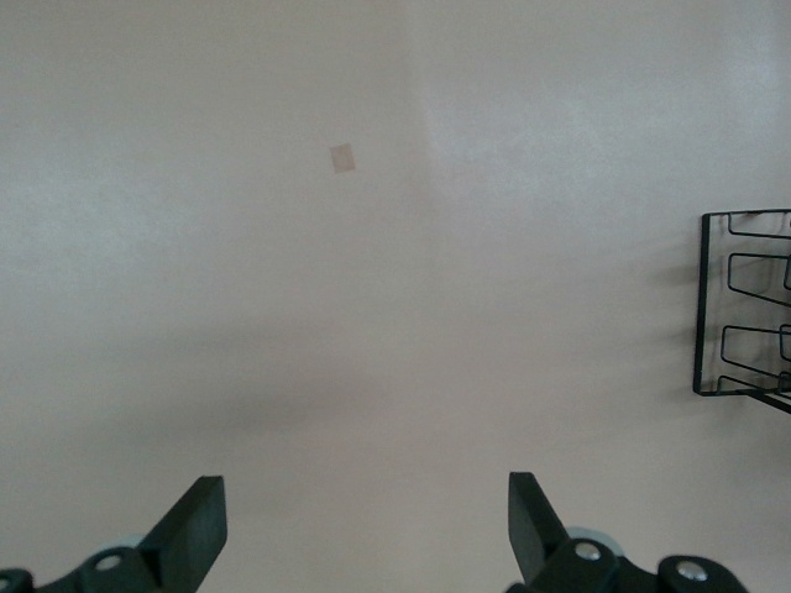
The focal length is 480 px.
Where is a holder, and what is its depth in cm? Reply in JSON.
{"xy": [742, 310], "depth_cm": 58.8}
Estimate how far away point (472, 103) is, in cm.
54.6
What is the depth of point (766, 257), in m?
0.575
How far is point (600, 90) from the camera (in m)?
0.547
